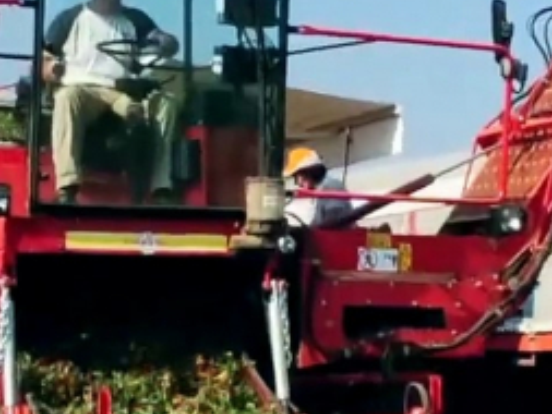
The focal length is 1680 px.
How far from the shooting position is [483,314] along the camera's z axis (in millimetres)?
8333

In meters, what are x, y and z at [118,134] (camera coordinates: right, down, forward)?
(-0.70, -0.33, 7.57)

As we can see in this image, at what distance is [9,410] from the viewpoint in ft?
23.3

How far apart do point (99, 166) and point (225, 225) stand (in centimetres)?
66

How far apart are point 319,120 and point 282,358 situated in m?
4.05

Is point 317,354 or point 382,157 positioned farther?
point 382,157

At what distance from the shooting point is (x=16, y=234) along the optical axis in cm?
733

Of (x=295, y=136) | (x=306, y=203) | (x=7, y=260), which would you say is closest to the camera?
(x=7, y=260)

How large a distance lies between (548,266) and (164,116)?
3.93 metres

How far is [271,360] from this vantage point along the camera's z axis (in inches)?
312

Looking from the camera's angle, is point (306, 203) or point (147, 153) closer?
point (147, 153)

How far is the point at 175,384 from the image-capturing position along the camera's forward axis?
7681mm

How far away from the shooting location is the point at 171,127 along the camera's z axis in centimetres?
765

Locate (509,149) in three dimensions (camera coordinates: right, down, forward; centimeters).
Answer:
(121, -30, 868)

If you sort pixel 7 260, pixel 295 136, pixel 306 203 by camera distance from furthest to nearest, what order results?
pixel 295 136 > pixel 306 203 > pixel 7 260

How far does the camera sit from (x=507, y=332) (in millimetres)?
11197

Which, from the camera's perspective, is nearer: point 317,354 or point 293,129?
point 317,354

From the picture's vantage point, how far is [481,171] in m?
10.1

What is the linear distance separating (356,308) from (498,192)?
1681mm

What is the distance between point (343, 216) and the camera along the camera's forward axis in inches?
372

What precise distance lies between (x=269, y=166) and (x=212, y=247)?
0.51 metres

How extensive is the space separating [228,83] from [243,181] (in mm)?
459

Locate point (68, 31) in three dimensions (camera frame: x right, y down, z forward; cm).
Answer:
(-93, -78, 757)
